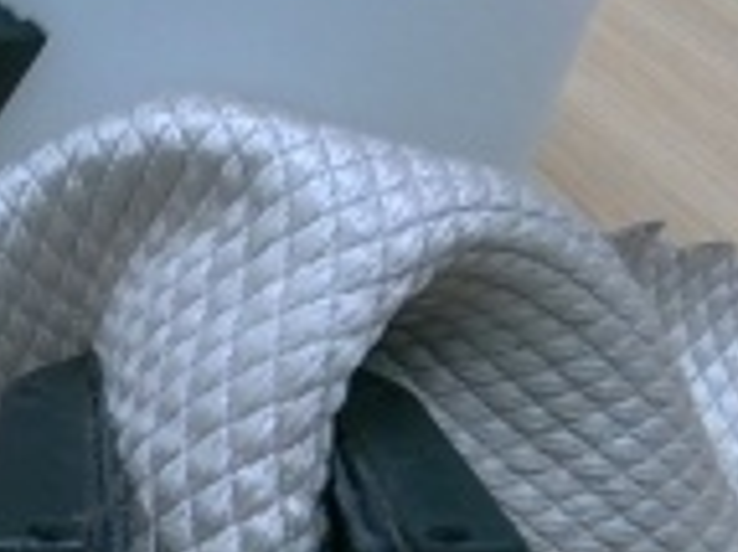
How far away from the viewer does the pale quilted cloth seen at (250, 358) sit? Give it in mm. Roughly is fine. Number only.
84

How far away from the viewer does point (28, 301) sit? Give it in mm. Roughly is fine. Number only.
92

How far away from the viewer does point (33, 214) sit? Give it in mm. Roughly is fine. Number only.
87

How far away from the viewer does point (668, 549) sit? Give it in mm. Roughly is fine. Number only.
109

